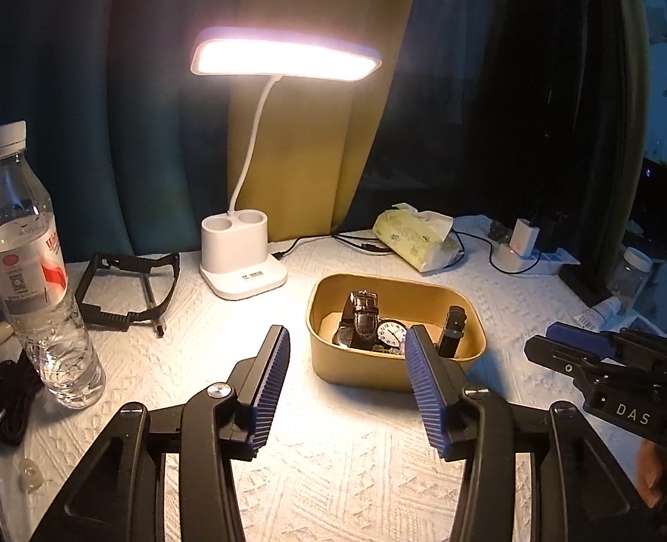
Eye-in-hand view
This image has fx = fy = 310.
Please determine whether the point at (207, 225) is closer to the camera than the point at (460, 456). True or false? false
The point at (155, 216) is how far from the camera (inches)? Looks like 15.0 inches.
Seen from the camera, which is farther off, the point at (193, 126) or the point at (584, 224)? That would be the point at (584, 224).
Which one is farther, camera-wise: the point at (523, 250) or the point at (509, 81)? The point at (509, 81).
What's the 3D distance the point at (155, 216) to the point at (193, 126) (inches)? 5.3 inches
